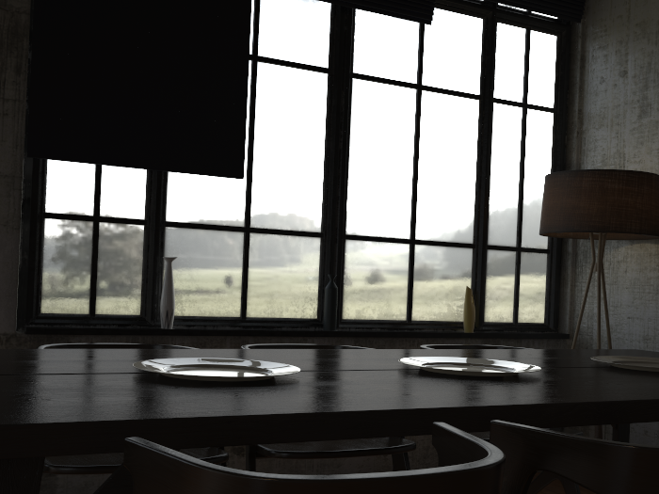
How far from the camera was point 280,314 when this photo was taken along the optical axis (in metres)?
5.13

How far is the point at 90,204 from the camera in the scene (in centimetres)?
461

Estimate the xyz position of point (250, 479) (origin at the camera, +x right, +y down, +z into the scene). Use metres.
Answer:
(-0.13, 0.38, 1.36)

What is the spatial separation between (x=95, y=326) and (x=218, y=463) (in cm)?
161

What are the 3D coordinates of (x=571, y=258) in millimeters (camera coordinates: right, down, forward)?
(1774, 84, 6110)

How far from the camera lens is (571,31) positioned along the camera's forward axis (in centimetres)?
626

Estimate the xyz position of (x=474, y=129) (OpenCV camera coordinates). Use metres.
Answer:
(1.01, -0.82, 5.84)

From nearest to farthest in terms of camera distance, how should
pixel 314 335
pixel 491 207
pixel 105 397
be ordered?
pixel 105 397 → pixel 314 335 → pixel 491 207

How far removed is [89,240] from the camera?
181 inches

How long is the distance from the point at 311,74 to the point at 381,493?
414 cm

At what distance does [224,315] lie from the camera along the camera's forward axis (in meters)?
4.96

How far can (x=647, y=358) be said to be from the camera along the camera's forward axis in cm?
379

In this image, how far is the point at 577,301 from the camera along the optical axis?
6076mm

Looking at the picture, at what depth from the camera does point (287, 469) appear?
16.5 ft

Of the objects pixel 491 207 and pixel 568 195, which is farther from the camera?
pixel 491 207

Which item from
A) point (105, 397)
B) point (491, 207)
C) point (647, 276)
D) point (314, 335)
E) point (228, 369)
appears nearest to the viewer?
point (105, 397)

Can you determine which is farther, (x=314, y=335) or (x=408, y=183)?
(x=408, y=183)

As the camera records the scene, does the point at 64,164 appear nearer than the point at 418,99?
Yes

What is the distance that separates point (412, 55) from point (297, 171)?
1.17 meters

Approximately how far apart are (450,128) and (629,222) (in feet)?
4.52

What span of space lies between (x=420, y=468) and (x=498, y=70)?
282 cm

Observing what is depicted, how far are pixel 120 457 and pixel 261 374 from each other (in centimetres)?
86

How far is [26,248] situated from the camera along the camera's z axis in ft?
14.5
